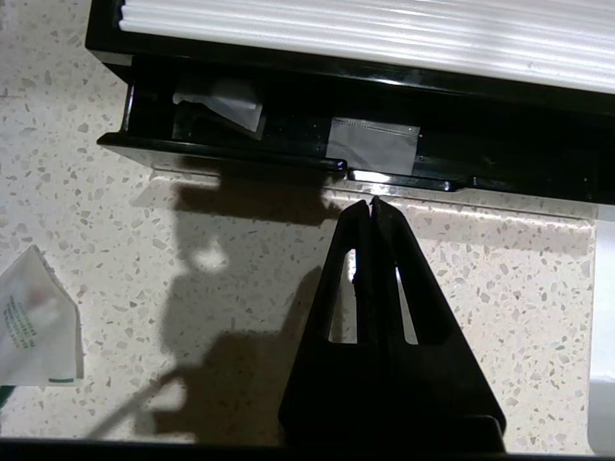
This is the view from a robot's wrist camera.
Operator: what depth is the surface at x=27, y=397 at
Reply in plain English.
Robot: Estimated at 19.6 centimeters.
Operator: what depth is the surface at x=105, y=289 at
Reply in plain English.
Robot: Estimated at 19.8 centimeters.
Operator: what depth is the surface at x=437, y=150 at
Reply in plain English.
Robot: Estimated at 18.4 centimeters.
